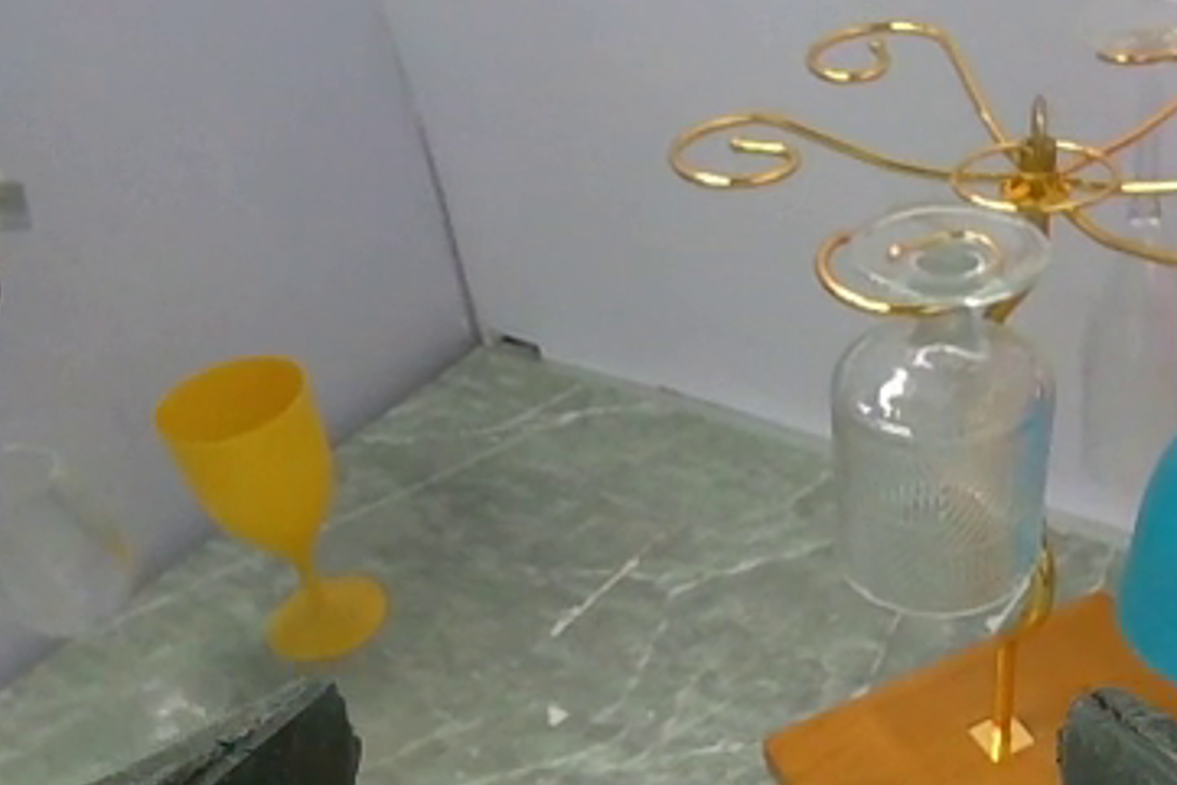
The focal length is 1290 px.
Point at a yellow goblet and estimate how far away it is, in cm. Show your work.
Pixel: (242, 431)
Edge pixels: (218, 365), (330, 657)
Span in pixels = √((330 - 218)² + (657 - 365)²) = 313 px
Real span ≈ 18.4 cm
Distance from the camera = focal length · real span / span in pixels = 1290 · 18.4 / 313 = 75.8 cm
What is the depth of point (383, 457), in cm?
92.8
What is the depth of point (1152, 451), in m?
0.75
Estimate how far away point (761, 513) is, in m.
0.83
